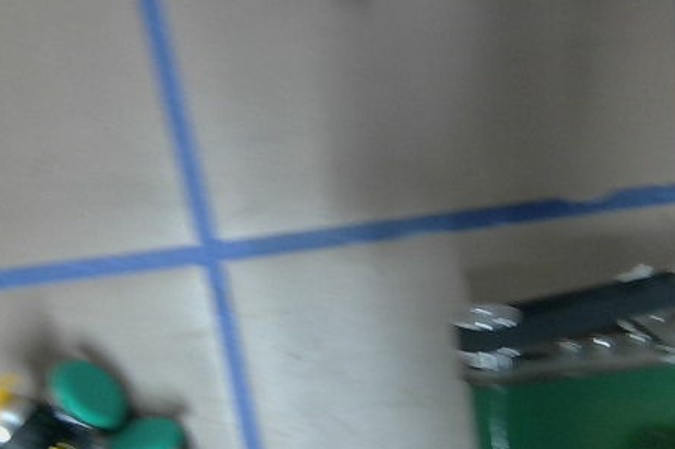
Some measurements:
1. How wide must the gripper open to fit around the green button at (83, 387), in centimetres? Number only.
2.7
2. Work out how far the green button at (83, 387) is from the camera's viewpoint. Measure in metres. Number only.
0.353
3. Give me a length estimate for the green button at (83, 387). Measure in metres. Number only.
0.042
